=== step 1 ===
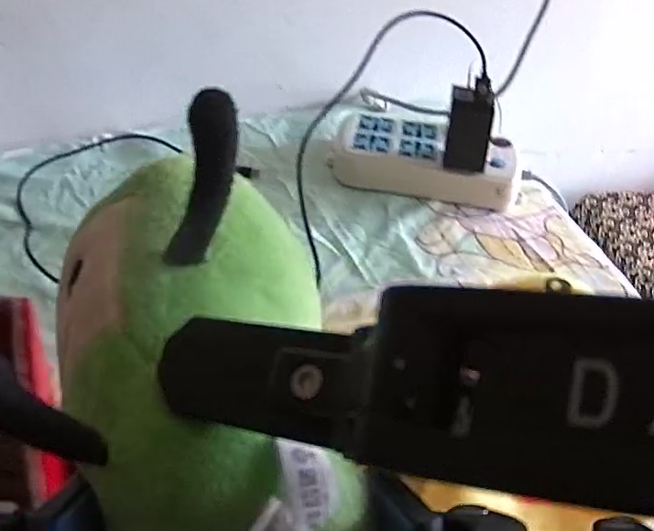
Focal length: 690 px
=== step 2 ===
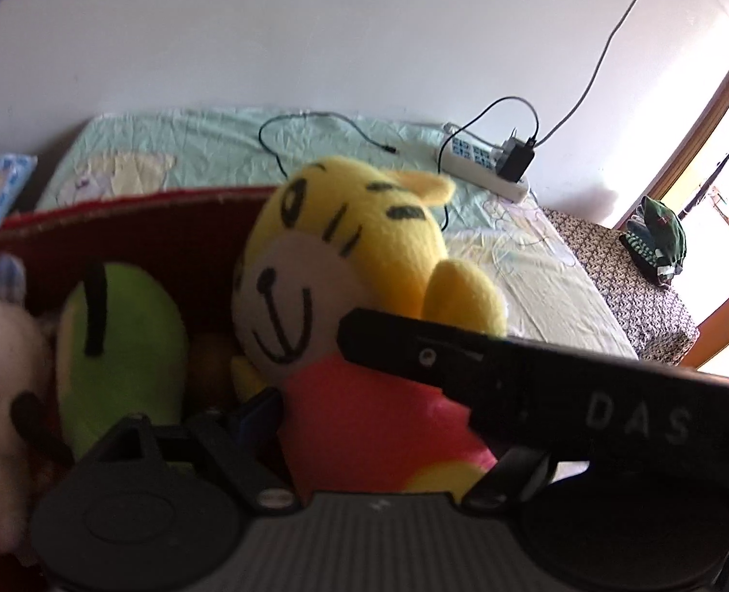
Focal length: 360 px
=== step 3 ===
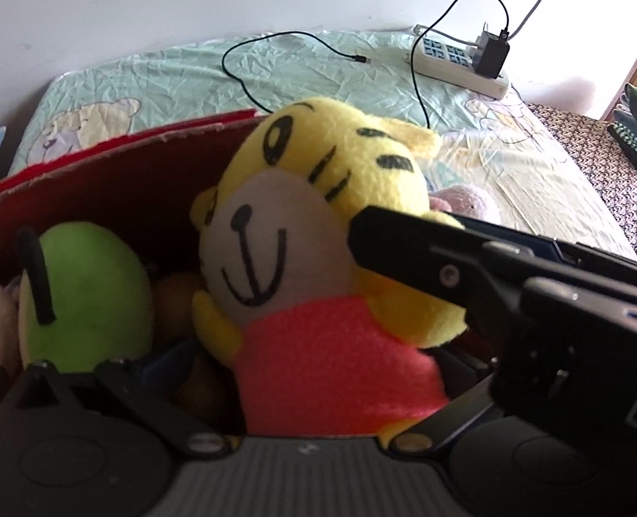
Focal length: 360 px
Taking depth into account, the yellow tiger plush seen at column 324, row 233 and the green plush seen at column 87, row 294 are 4.0 inches apart.
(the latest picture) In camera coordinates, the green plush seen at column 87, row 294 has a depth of 4.8 inches.
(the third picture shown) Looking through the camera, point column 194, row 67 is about 16.3 inches away.
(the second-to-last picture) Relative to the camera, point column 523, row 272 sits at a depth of 17.3 inches.
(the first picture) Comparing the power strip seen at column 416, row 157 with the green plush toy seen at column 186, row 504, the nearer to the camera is the green plush toy.
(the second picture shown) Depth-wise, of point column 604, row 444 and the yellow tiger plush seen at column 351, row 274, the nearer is point column 604, row 444.
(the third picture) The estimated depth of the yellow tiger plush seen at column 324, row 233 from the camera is 4.3 inches.
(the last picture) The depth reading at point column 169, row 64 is 16.4 inches.
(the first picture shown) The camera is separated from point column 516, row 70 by 30.4 inches.
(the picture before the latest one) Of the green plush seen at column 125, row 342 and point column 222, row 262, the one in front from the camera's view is the green plush seen at column 125, row 342.
